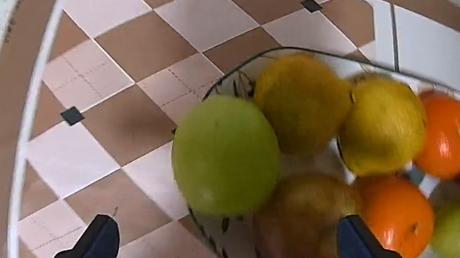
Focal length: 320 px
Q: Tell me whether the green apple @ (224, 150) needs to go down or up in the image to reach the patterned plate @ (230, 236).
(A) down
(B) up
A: A
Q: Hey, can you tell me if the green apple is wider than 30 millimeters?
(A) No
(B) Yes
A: B
